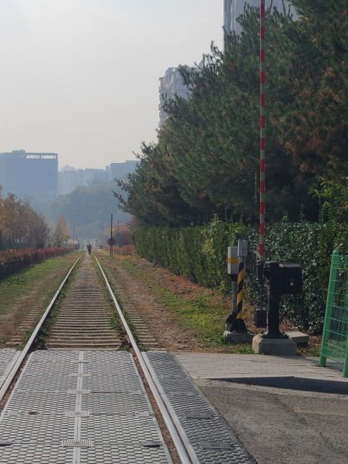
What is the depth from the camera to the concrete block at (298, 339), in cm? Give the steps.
Edge pixels: (287, 335), (308, 335)
Physical size across the view ≈ 35.2 cm
Apparent size = 308 - 287 = 21 px
Focal length ≈ 700 px
Depth = focal length · physical size / apparent size = 700 · 35.2 / 21 = 1173.3 cm
